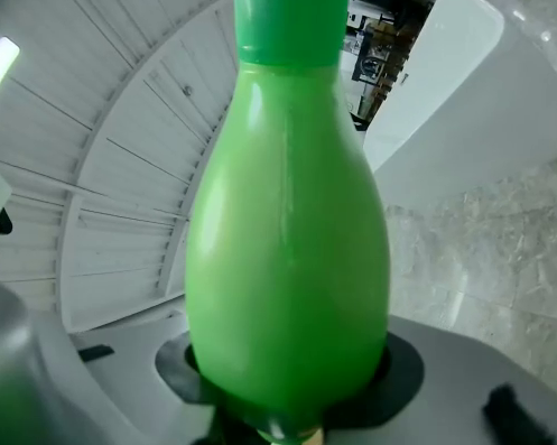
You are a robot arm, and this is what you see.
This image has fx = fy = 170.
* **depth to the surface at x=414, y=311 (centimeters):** 89.6
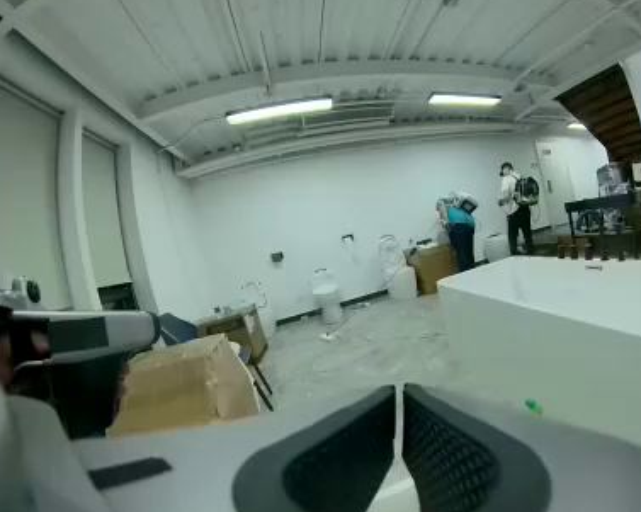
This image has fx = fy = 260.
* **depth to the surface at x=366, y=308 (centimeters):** 374.3
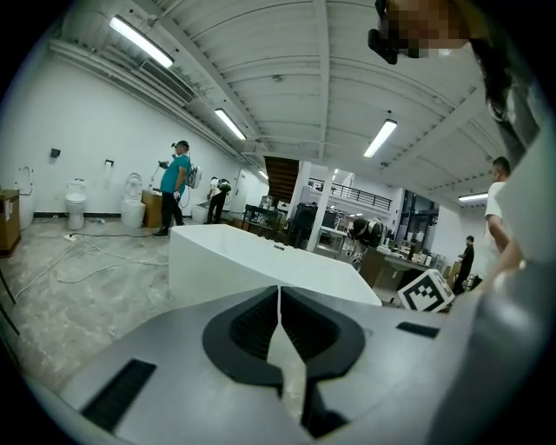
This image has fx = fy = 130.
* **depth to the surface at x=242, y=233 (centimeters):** 140.5
